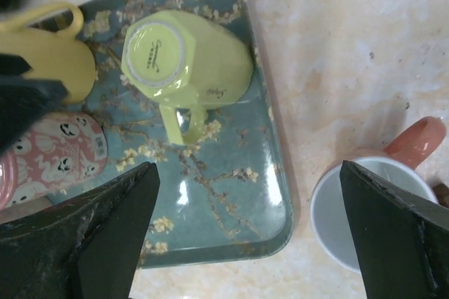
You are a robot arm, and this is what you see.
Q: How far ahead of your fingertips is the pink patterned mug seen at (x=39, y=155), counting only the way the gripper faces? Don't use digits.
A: eighty-seven millimetres
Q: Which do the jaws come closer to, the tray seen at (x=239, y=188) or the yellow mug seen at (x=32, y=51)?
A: the tray
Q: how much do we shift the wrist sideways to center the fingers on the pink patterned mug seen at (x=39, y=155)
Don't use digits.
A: left by one hundred ninety-seven millimetres
